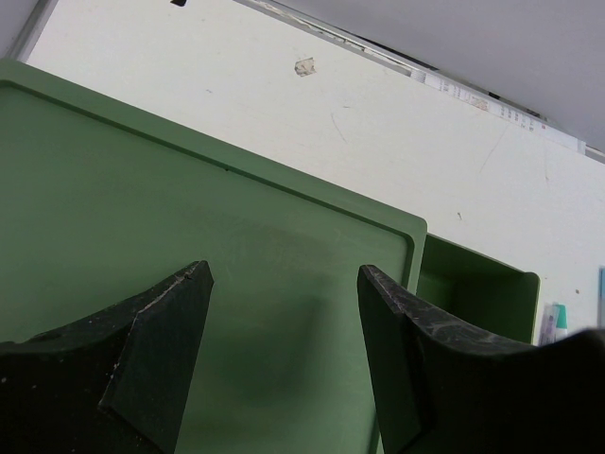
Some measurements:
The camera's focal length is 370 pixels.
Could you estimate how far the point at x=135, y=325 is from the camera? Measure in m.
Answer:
0.086 meters
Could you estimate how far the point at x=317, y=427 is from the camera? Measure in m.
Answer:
0.153 meters
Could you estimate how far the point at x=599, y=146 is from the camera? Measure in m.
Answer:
0.599 meters
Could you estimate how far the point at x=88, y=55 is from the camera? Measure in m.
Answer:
0.376 meters
